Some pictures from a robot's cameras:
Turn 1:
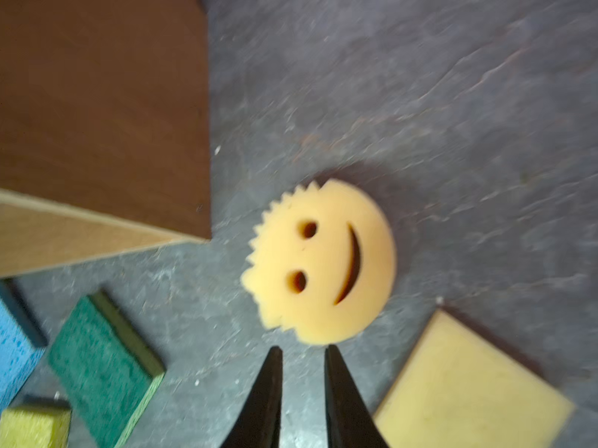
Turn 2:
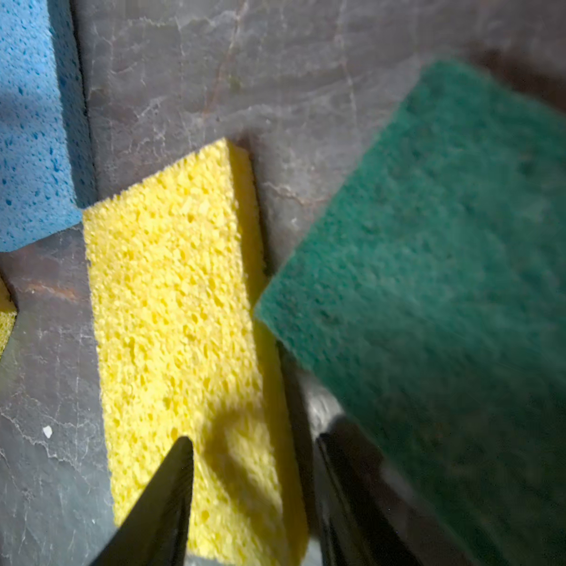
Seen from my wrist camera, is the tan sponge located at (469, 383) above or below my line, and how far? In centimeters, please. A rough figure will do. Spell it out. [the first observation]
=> five centimetres down
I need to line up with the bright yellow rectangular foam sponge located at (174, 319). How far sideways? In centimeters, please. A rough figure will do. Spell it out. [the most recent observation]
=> two centimetres to the left
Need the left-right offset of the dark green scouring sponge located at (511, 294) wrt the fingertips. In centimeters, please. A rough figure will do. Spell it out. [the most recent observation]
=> five centimetres to the right
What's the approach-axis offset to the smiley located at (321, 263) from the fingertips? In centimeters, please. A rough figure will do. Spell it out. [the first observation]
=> seven centimetres
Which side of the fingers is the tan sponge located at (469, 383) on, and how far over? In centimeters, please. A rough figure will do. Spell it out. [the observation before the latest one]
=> ten centimetres to the right
